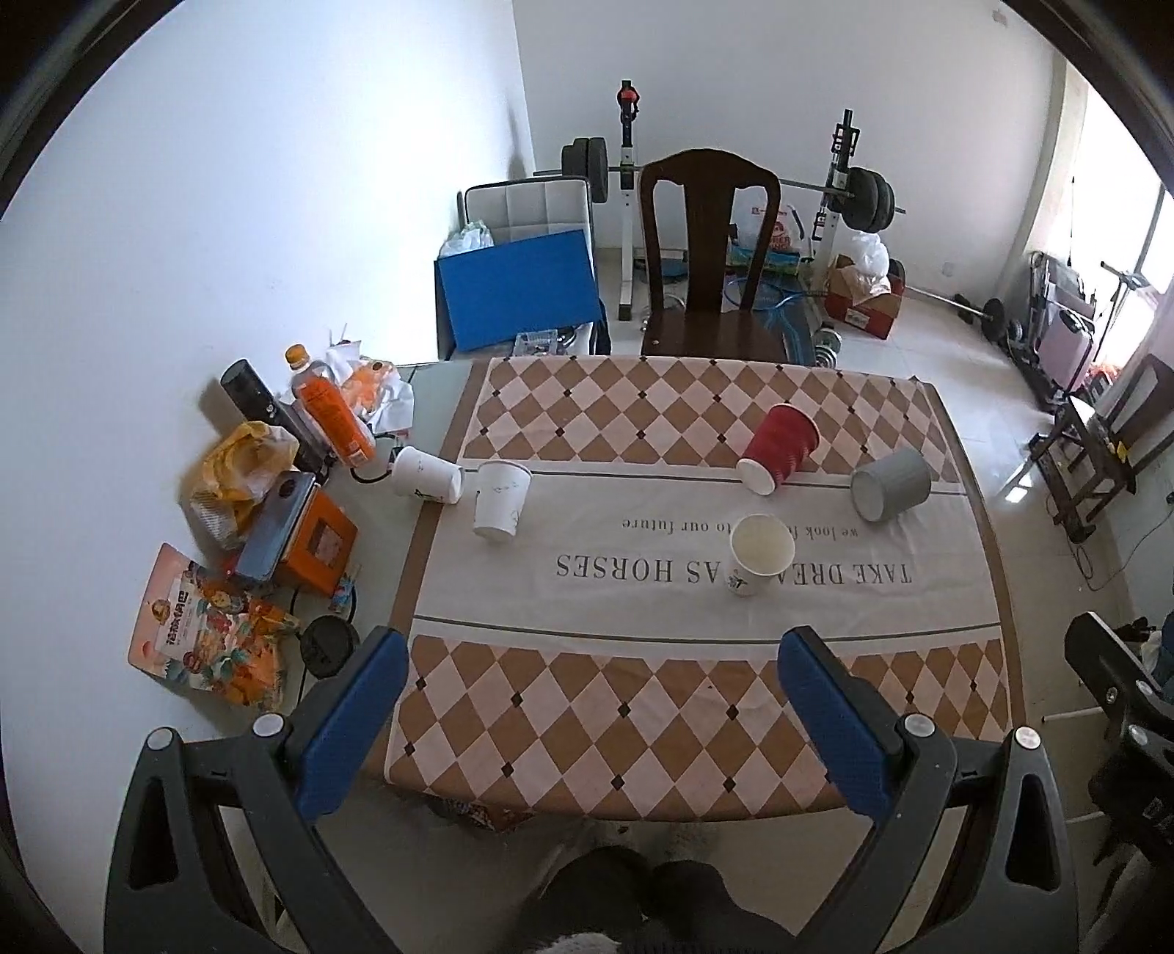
Would panning the wrist camera slightly left bring the orange bottle located at 315,389 nearer the image centre?
Yes
Seen from the camera, is the motion left or right when the hand shifts sideways from where the orange bottle located at 315,389 is to where the white printed cup located at 503,485 is?
Right
Which of the white printed cup located at 503,485 or the grey cup located at 890,485 could be slid right, as the camera sees it, without getting any closer to the other?
The grey cup
Laying a cloth over one half of the frame, left or right, which half leaves the grey cup located at 890,485 uncovered?
Left
